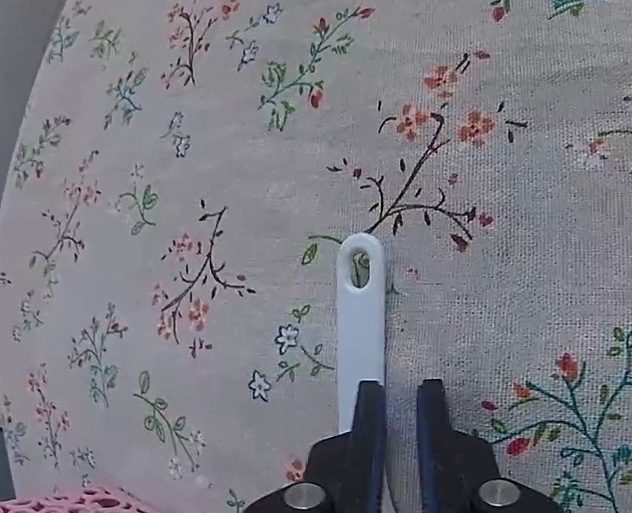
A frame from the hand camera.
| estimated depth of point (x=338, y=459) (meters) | 0.093 |
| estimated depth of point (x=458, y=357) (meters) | 0.122 |
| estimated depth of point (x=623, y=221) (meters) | 0.102 |
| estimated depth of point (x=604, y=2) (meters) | 0.109 |
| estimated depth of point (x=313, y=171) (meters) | 0.160 |
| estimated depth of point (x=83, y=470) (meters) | 0.226 |
